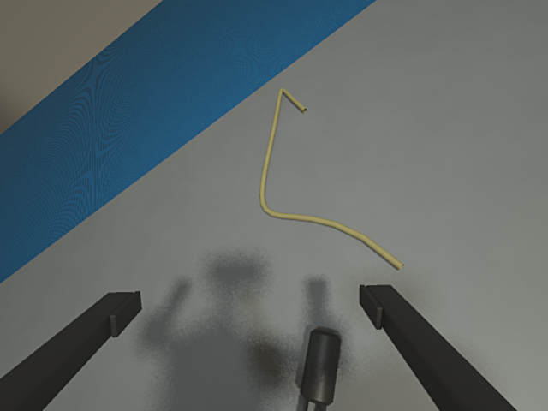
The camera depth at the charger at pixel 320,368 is 7 inches.
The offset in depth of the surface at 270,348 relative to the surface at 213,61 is -77 inches.
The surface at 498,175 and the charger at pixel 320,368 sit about 8 inches from each other.
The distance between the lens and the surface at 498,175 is 9 inches.
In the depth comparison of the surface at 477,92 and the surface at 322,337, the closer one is the surface at 322,337.
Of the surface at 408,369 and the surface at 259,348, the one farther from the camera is the surface at 259,348.
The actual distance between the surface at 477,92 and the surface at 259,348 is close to 12 inches.
